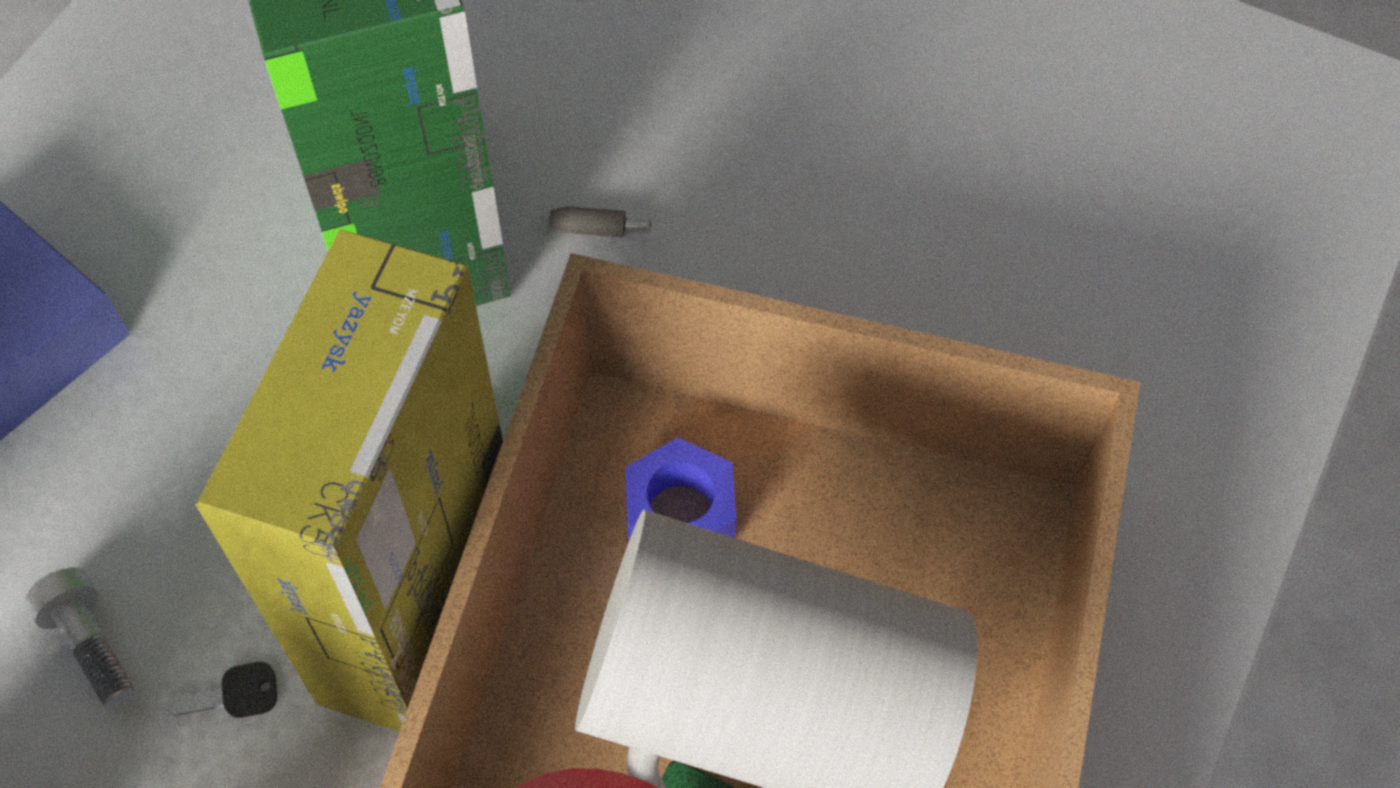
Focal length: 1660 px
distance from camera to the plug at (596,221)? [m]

0.667

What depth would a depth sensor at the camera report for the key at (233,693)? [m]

0.579

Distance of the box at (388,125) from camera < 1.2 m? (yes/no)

Yes.

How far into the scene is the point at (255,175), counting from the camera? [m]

0.688

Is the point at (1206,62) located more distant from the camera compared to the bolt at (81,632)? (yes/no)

Yes.

